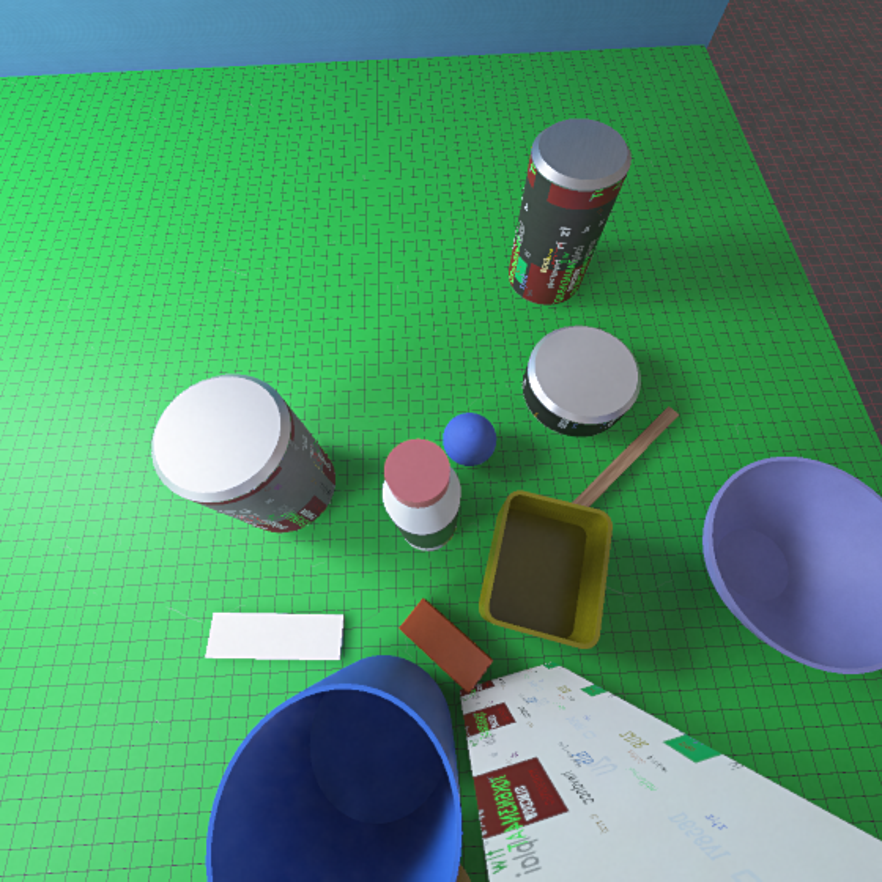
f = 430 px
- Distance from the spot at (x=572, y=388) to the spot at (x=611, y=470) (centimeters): 6.9
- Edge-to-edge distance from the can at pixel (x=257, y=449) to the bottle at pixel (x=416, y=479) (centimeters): 5.3
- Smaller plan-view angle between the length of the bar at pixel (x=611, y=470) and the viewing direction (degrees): 49
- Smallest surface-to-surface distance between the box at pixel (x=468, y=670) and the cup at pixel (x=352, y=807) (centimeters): 1.0
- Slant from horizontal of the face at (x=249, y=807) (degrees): 89
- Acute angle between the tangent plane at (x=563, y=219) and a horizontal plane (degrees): 90
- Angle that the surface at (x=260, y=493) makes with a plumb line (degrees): 1
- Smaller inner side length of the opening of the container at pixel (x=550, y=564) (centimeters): 6.3
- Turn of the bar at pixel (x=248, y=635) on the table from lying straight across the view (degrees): 1
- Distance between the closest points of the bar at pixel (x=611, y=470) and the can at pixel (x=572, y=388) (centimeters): 1.9
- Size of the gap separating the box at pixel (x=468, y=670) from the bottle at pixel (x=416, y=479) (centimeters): 3.2
